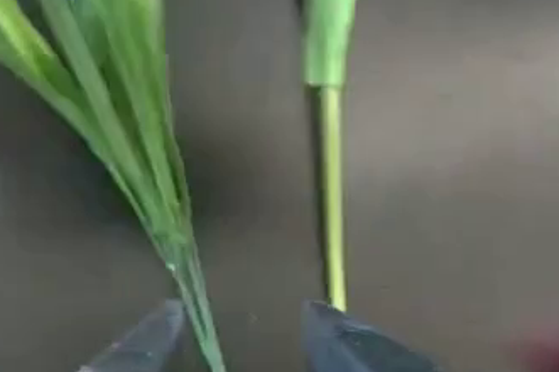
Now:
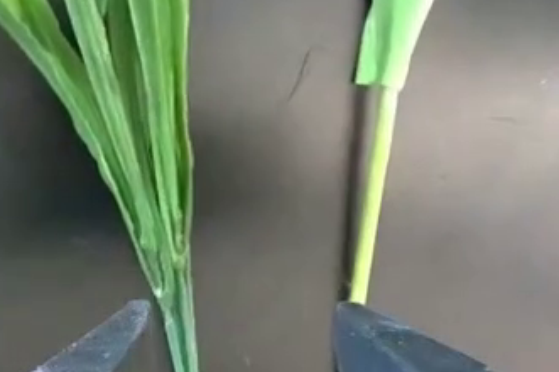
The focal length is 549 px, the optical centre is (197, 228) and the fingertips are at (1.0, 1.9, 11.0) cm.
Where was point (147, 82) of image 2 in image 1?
[136, 109]
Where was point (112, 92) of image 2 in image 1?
[112, 120]
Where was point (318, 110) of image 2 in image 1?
[281, 113]
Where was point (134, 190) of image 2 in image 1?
[140, 192]
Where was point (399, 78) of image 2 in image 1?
[338, 77]
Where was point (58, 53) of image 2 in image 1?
[72, 98]
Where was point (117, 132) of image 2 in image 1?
[120, 150]
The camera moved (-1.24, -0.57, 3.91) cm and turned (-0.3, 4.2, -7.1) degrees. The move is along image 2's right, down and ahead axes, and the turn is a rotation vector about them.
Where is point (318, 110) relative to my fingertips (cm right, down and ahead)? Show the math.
Match in image 1: (281, 113)
Lens distortion: small
Corrected for the turn = (281, 113) rotated by (0.3, -4.2, 7.1) degrees = (254, 120)
Disparity in x = 254 - 318 = -64 px
Pixels from centre = 254 - 197 = 57 px
Depth = (focal length · move right - pixels from centre · move ahead) / disparity = (549 · (-1.24) - 57 · 3.91) / (-64) = (-680.76 - 222.87) / (-64) = -903.63 / (-64) = 14.1 cm
Right of the camera = (x - centre x) · depth / focal length = (318 - 197) · 14.1 / 549 = 3.1 cm
Down from the camera = (y - centre y) · depth / focal length = (110 - 228) · 14.1 / 549 = -3.0 cm
Offset = (right, down, depth) - fingertips = (3.1, -3.0, 14.1) - (1.0, 1.9, 11.0) = (2.1, -4.9, 3.1) cm
Between the fingers? no
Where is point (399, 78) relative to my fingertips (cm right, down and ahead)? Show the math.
Match in image 1: (338, 77)
Lens distortion: small
Corrected for the turn = (338, 77) rotated by (0.3, -4.2, 7.1) degrees = (313, 92)
Disparity in x = 313 - 399 = -86 px
Pixels from centre = 313 - 197 = 116 px
Depth = (focal length · move right - pixels from centre · move ahead) / disparity = (549 · (-1.24) - 116 · 3.91) / (-86) = (-680.76 - 453.56) / (-86) = -1134.32 / (-86) = 13.2 cm
Right of the camera = (x - centre x) · depth / focal length = (399 - 197) · 13.2 / 549 = 4.9 cm
Down from the camera = (y - centre y) · depth / focal length = (78 - 228) · 13.2 / 549 = -3.6 cm
Offset = (right, down, depth) - fingertips = (4.9, -3.6, 13.2) - (1.0, 1.9, 11.0) = (3.9, -5.5, 2.2) cm
Between the fingers? no
